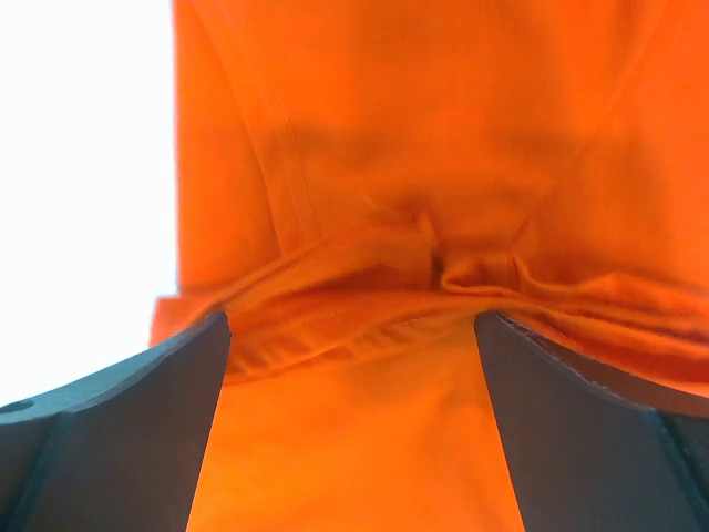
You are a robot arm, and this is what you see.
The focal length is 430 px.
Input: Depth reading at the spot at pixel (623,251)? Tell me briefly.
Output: The distance between the lens and the spot at pixel (623,251) is 14.2 centimeters.
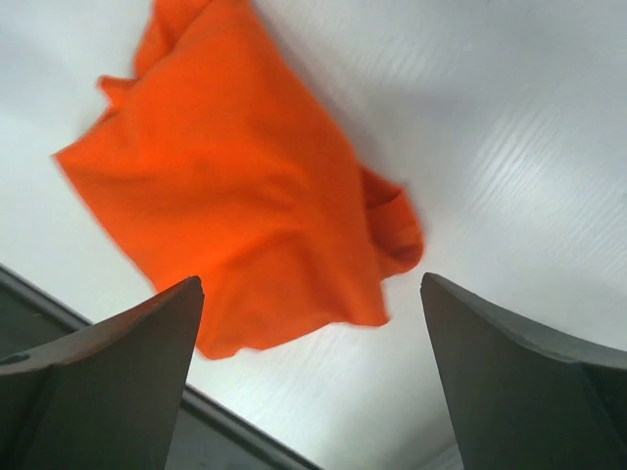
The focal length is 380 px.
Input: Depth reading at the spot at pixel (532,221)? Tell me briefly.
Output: The distance between the lens and the spot at pixel (532,221) is 22.6 centimeters.
